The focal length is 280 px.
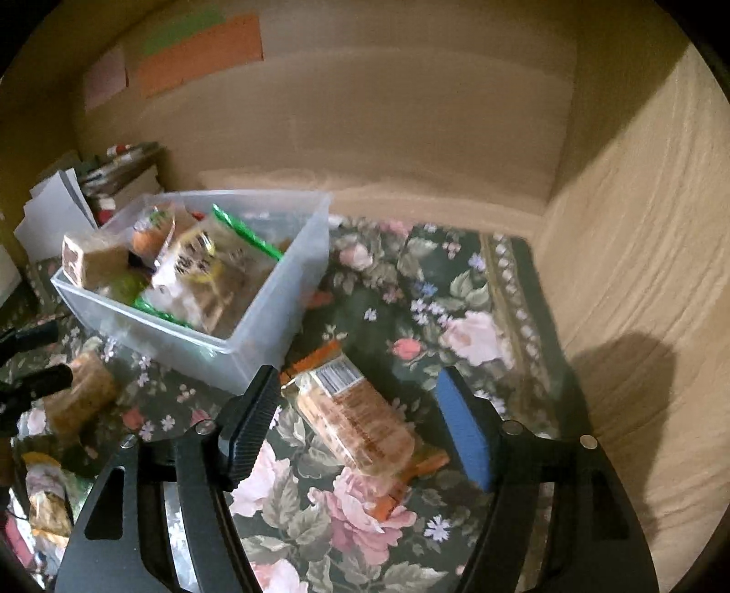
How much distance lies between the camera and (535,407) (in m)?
0.158

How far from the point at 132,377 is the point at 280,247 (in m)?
0.171

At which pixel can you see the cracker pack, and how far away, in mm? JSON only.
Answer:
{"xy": [351, 414], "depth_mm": 140}

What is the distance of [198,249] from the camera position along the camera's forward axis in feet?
0.506

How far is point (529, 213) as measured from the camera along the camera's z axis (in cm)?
26.4

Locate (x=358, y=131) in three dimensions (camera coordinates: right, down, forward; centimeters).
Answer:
(0.0, -17.5, 25.0)

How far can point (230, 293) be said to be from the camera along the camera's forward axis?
0.164m

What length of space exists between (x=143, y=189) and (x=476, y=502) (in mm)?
492

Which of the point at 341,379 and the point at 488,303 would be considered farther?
the point at 488,303

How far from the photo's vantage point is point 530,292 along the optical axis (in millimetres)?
242

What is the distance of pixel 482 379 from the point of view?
17.4 cm

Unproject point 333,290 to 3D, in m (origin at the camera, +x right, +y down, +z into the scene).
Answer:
(-0.021, -0.010, 0.241)

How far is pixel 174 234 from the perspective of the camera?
0.171 meters

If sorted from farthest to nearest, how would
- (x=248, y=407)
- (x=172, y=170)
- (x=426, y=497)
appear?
(x=172, y=170), (x=426, y=497), (x=248, y=407)

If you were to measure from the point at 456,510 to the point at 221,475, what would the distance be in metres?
0.126

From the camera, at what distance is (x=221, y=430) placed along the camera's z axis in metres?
0.069

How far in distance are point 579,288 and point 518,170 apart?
0.451 ft

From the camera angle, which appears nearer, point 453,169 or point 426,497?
point 426,497
